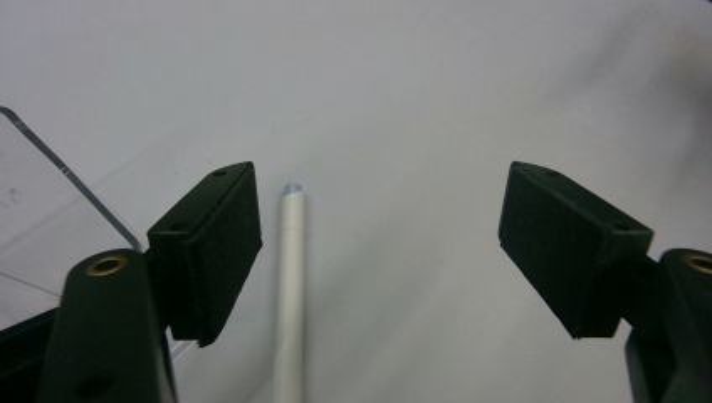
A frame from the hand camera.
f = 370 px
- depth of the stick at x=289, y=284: 0.19m.
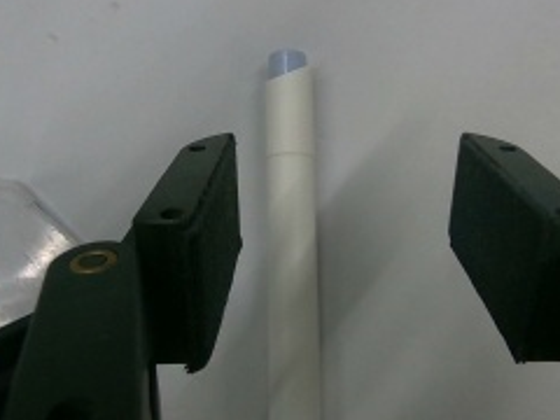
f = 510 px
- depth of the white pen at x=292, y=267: 0.13m.
